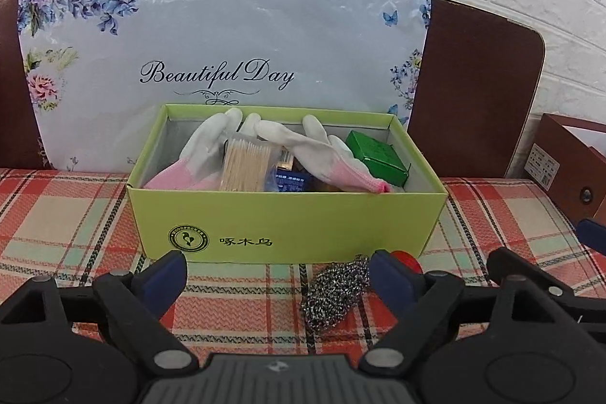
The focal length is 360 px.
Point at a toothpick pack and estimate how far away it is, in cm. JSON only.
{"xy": [245, 162], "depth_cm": 33.6}
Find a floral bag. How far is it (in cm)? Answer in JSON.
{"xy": [225, 44], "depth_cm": 36.2}
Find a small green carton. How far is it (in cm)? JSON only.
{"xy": [376, 155], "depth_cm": 36.9}
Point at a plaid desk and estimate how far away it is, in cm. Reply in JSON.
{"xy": [42, 208], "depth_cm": 35.3}
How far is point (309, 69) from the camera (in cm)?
38.5
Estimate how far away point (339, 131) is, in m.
0.423
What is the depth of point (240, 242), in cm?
30.6
